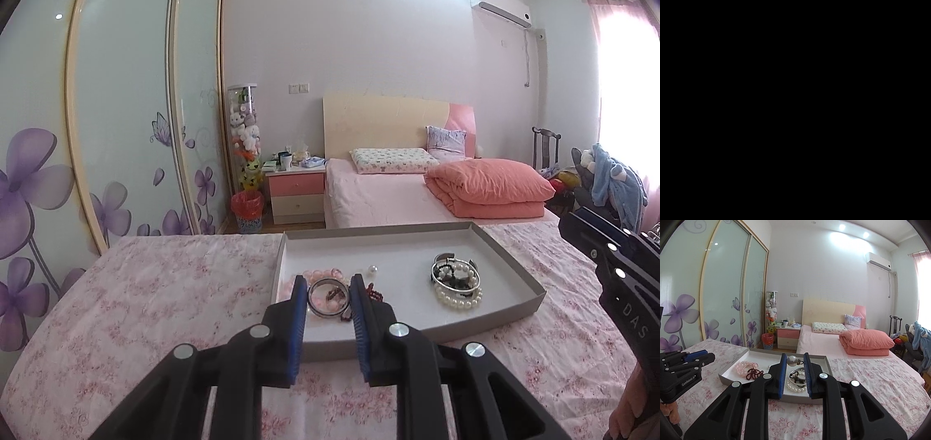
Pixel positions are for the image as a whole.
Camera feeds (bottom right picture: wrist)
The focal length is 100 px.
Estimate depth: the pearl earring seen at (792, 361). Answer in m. About 0.119 metres.
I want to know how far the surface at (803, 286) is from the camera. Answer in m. Roughly 2.096 metres.
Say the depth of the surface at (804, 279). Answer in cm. Looks like 206.0 centimetres.
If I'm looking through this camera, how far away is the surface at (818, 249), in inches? It's about 72.3 inches away.
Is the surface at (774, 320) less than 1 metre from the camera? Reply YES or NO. NO.
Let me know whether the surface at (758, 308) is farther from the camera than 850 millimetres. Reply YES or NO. YES.
